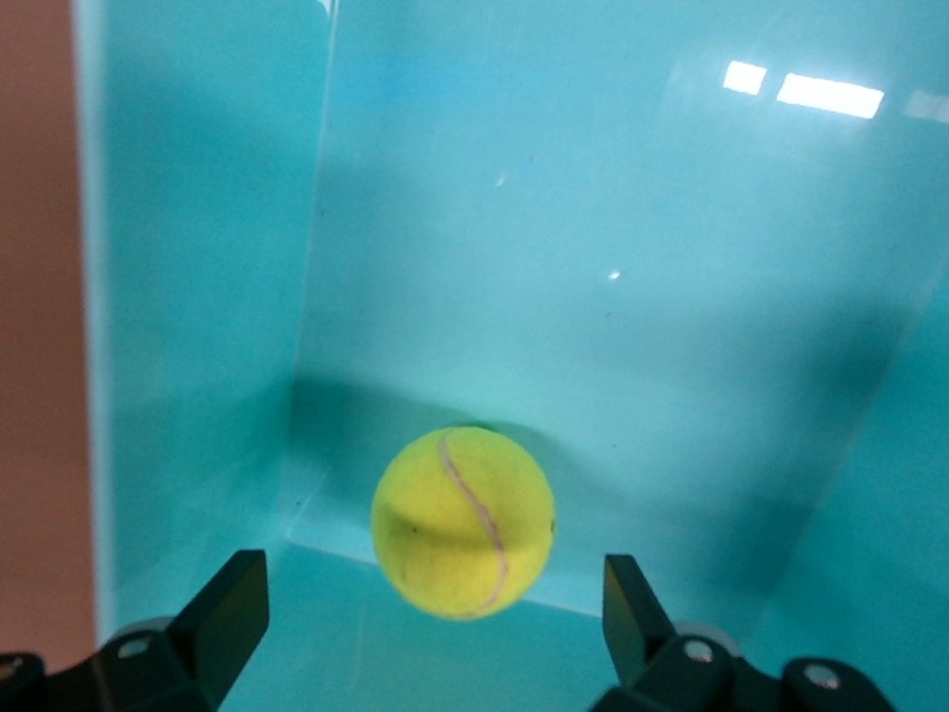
**Question:** Would a move to the left bring the gripper in line with the bin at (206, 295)?
**Answer:** Yes.

**Question:** If I want the fingers aimed exactly at the ball, how do I shift them without going forward?
**Answer:** Right 0.6 cm; up 0.7 cm.

**Question:** The ball — depth?
**Answer:** 17.7 cm.

**Question:** Does the robot need to move its hand up or down, as its camera sees things, to point at the bin?
**Answer:** Up.

